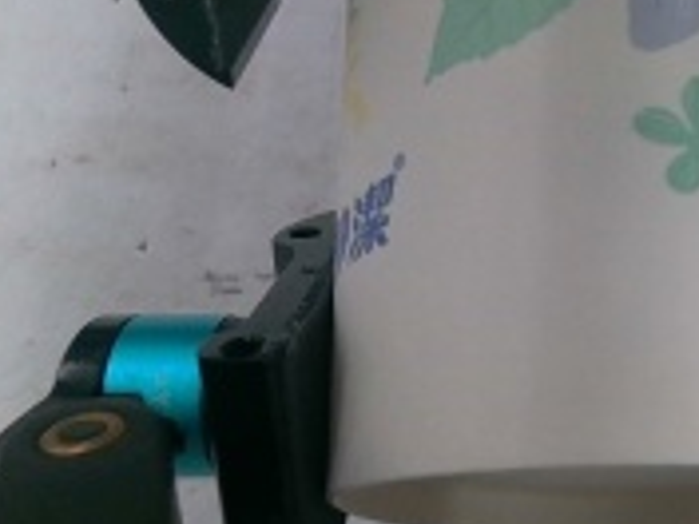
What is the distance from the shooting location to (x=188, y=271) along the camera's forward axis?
0.697 feet

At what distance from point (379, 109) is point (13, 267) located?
0.558 feet

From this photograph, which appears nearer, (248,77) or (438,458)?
(438,458)

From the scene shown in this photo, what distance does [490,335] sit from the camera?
0.054 meters

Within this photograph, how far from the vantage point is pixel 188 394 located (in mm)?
74

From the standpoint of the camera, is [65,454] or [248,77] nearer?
[65,454]

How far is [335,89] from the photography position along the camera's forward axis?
0.738ft

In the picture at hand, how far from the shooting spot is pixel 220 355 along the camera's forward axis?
0.069 metres

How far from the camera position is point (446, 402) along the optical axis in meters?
0.055

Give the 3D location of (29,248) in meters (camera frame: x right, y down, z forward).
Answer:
(-0.071, -0.003, 0.217)

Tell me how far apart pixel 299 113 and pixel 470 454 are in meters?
0.178

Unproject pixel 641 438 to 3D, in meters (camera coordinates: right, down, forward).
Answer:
(0.017, 0.011, 0.049)

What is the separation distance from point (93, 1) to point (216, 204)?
2.57 inches

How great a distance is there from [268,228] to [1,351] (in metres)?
0.063

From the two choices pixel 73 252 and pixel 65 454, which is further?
pixel 73 252

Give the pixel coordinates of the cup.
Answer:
(621, 244)

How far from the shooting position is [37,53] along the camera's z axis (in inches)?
9.21

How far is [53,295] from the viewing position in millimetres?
213
